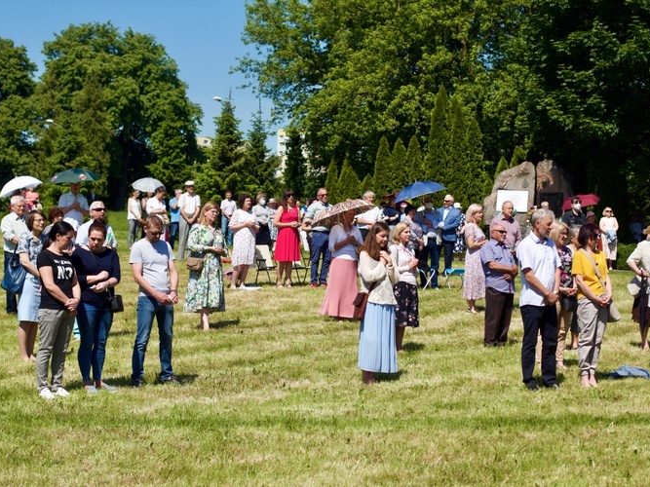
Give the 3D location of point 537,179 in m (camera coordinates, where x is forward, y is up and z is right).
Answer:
(36.04, 2.41, 8.03)

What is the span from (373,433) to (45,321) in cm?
367

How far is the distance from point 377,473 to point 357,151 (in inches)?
1735

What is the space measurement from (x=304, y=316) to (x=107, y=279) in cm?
666

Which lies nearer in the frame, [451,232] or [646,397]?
[646,397]

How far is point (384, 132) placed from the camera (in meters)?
46.4

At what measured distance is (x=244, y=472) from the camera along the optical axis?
750cm

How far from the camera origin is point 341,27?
171 feet

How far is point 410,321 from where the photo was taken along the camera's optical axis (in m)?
13.3

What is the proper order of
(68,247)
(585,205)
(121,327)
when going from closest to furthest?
(68,247)
(121,327)
(585,205)

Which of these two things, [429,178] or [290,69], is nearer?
[429,178]

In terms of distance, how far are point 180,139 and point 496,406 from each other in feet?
170

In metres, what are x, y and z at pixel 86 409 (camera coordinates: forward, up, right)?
(9.66, -1.69, -2.43)

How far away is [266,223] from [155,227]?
1299 cm

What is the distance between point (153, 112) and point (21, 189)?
54.9 meters

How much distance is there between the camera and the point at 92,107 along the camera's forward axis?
69350 mm

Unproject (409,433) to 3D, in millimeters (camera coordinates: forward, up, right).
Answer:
(8737, -1748, 778)

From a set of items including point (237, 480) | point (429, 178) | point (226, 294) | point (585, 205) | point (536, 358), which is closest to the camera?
point (237, 480)

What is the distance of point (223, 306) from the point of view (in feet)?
50.0

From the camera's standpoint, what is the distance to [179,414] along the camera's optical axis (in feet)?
31.4

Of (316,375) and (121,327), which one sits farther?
(121,327)

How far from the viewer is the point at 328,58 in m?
52.7

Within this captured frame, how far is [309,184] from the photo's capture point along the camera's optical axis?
190 feet
